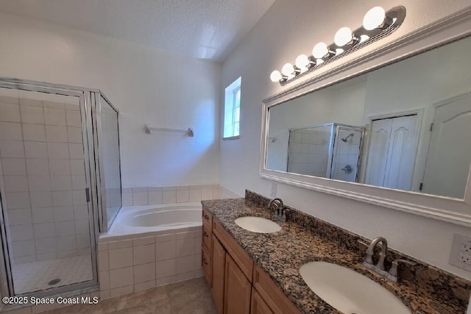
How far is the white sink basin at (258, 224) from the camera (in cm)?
143.2
